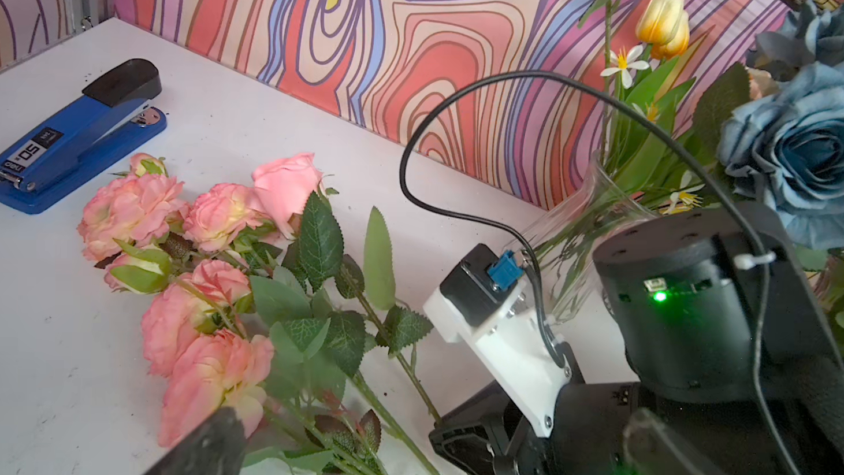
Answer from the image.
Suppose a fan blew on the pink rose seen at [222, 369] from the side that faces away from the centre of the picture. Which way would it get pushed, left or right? right
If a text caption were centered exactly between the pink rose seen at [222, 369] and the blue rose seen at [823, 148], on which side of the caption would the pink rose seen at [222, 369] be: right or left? left
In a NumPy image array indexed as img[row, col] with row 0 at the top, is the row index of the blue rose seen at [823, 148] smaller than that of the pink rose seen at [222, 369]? yes
